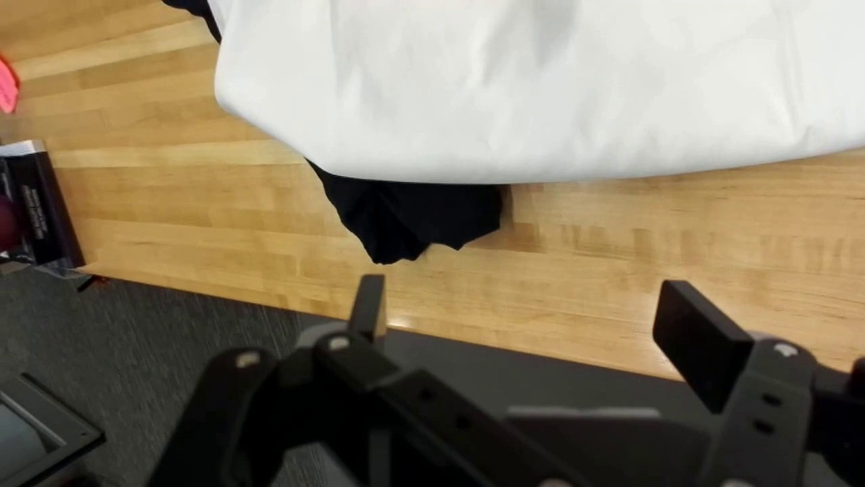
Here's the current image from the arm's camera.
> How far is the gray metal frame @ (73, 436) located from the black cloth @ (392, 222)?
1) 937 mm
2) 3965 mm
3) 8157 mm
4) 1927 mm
2
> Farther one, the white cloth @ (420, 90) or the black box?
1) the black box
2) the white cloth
1
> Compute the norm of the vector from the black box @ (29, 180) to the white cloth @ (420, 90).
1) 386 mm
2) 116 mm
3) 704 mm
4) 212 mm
3
